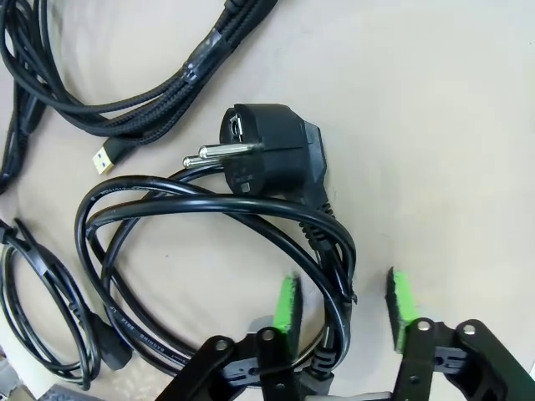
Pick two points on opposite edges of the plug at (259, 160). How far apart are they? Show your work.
Real size ~ 3.5 cm
Edge pixels: (253, 194), (270, 104)
Size in the image = sqrt((270 - 253)**2 + (194 - 104)**2) = 92 px
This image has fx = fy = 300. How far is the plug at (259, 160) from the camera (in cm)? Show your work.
Distance = focal length * real size / size in the image = 300 * 3.5 / 92 = 11.4 cm
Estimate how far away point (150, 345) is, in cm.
17.7
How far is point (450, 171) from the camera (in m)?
0.13
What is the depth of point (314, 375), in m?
0.14
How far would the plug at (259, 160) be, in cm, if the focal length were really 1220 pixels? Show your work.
Distance = focal length * real size / size in the image = 1220 * 3.5 / 92 = 46.4 cm
